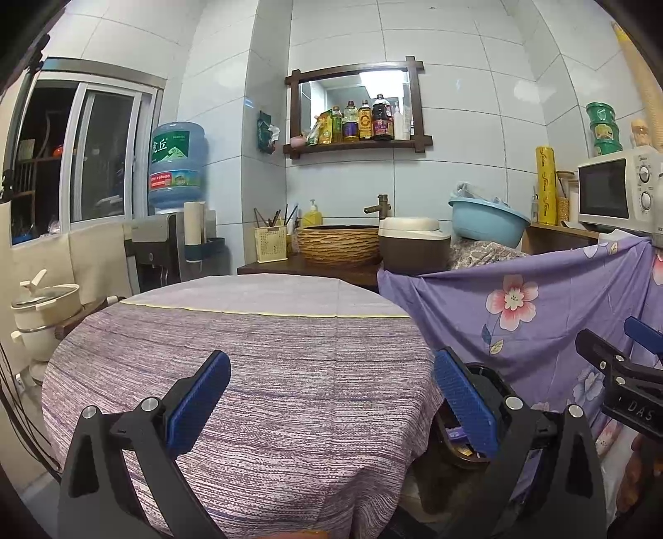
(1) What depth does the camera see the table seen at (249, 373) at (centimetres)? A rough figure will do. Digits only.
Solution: 32
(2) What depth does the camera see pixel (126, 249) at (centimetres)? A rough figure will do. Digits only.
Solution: 89
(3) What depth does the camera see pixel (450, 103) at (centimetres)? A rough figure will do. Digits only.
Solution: 98
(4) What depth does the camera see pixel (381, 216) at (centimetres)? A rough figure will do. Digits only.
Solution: 116
